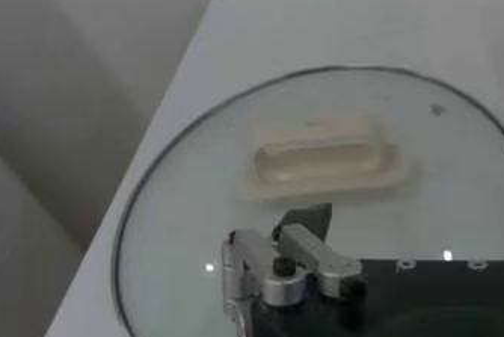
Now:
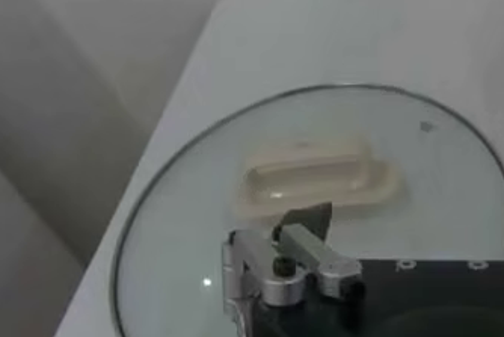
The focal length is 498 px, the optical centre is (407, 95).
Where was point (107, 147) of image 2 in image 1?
[107, 131]
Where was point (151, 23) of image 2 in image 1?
[152, 4]
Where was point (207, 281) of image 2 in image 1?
[210, 267]
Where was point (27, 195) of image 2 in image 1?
[25, 180]
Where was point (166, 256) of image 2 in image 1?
[169, 239]
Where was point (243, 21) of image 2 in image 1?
[247, 2]
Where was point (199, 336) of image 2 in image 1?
[204, 322]
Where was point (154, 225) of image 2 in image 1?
[156, 208]
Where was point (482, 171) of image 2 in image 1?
[496, 155]
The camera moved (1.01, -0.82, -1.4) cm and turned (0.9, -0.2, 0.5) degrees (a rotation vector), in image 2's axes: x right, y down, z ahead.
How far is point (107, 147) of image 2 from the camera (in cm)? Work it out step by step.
Match in image 1: (107, 131)
Lens distortion: small
Without the rotation = (107, 131) rotated by (-0.9, 0.2, -0.5) degrees = (109, 141)
Parallax in y = 141 - 147 = -6 px, too small to triangulate
Depth: about 71.2 cm
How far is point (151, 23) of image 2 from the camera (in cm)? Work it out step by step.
Match in image 1: (152, 4)
Lens distortion: small
Without the rotation = (152, 4) rotated by (-0.9, 0.2, -0.5) degrees = (154, 14)
Parallax in y = 14 - 23 = -9 px, too small to triangulate
Depth: about 62.2 cm
